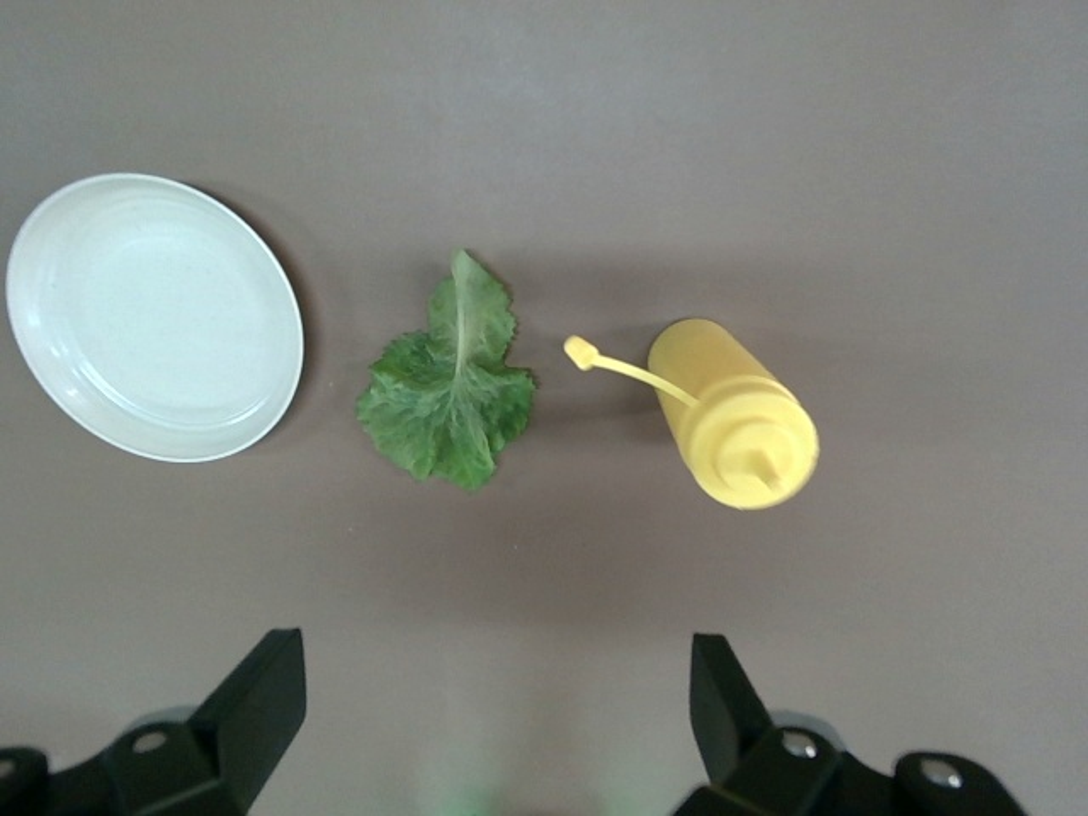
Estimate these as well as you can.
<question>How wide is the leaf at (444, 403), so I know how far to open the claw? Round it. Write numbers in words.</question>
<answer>eleven centimetres</answer>
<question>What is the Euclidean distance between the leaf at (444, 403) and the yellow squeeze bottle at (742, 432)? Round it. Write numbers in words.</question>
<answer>twenty-three centimetres</answer>
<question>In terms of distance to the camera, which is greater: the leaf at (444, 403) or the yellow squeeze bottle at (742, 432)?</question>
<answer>the leaf</answer>
